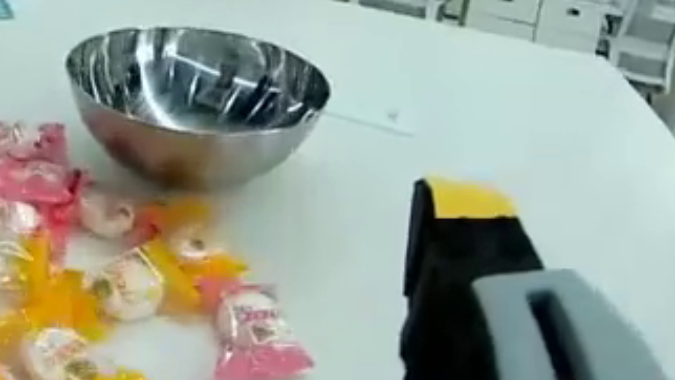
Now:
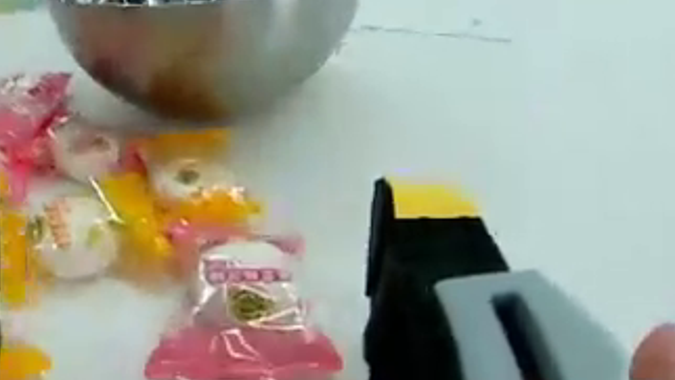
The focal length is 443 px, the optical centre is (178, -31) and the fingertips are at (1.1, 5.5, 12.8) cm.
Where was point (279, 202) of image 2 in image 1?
[260, 263]
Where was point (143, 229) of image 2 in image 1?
[180, 286]
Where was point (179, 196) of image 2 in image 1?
[194, 258]
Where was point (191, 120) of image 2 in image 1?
[183, 192]
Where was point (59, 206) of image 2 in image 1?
[119, 270]
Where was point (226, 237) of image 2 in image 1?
[235, 289]
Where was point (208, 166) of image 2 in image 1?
[207, 235]
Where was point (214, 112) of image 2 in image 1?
[206, 191]
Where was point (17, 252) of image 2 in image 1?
[68, 295]
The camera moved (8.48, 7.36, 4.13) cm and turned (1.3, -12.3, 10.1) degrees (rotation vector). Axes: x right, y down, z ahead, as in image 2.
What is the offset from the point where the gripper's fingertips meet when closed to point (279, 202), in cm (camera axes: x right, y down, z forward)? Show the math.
In image 1: (260, 263)
Lens distortion: too large to triangulate
Depth ~ 16.8 cm
Right of the camera ~ 4.4 cm
Down from the camera ~ 10.0 cm
Offset = (right, down, depth) - fingertips = (4.4, 10.0, 16.8) - (1.1, 5.5, 12.8) = (3.3, 4.5, 4.0) cm
If I closed now, would that point be between the fingertips? no
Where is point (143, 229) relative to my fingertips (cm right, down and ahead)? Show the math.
In image 1: (180, 286)
Lens distortion: too large to triangulate
Depth ~ 14.1 cm
Right of the camera ~ -1.3 cm
Down from the camera ~ 9.5 cm
Offset = (right, down, depth) - fingertips = (-1.3, 9.5, 14.1) - (1.1, 5.5, 12.8) = (-2.4, 4.0, 1.3) cm
If I closed now, would that point be between the fingertips? no
